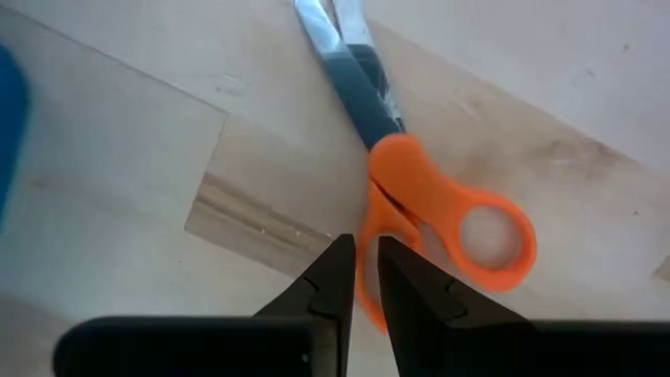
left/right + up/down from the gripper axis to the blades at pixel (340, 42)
Left 0.3 in, up 2.4 in.
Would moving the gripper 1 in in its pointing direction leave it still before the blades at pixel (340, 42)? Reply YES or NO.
NO.
